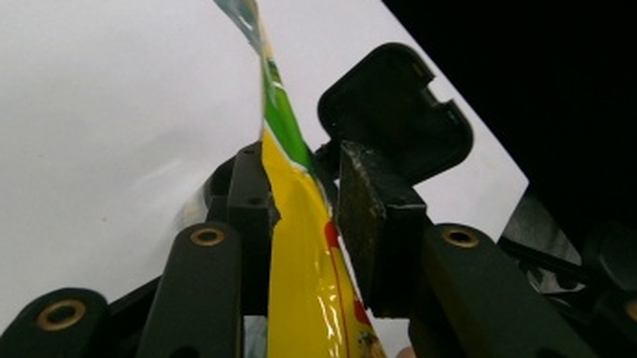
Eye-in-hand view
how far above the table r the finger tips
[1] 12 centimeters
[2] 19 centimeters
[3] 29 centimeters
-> 2
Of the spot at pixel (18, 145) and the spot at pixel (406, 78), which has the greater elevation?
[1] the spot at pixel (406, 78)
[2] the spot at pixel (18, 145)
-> 1
